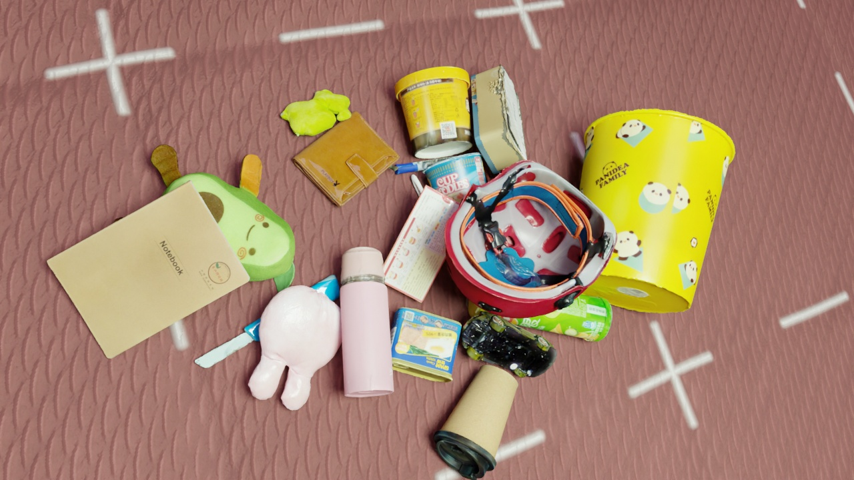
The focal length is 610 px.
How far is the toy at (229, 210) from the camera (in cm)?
82.3
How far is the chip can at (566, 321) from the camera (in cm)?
93.7
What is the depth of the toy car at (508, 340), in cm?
90.3
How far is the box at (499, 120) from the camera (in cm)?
96.3
